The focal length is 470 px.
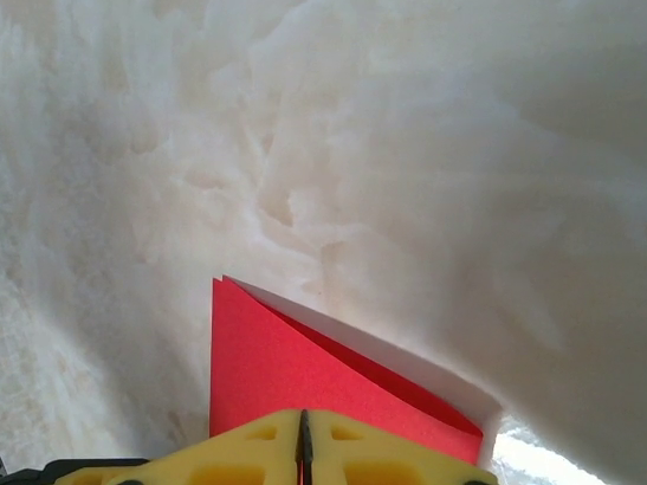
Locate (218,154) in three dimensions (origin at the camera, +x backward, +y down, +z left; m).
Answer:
(-0.142, -0.027, 0.032)

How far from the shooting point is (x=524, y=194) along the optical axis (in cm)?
8.6

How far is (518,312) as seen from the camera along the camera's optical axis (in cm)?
9.1

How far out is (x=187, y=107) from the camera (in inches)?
5.82

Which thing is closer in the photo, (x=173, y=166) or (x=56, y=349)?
(x=173, y=166)

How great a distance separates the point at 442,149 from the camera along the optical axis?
9.5 centimetres

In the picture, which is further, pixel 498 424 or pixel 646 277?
pixel 498 424

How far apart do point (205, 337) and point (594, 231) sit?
5.03 inches

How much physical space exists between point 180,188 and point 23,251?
19.7cm

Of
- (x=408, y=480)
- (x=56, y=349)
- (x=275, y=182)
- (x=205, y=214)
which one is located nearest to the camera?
(x=408, y=480)

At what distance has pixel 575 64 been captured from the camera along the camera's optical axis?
7.8 cm

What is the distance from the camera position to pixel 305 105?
116 mm

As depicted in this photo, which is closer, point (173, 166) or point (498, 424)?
point (498, 424)

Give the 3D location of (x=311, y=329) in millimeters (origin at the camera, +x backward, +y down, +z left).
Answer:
(-128, 24, 3)

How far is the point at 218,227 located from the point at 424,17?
0.087 m

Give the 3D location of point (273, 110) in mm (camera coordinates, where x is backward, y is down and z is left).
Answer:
(-124, -35, 13)

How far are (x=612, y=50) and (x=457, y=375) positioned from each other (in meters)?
0.067

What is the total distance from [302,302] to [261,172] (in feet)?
0.125

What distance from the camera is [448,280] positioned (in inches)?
3.90

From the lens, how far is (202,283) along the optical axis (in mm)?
160

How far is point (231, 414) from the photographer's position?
16.0 centimetres

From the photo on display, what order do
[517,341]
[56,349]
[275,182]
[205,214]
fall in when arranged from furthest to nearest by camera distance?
[56,349] → [205,214] → [275,182] → [517,341]
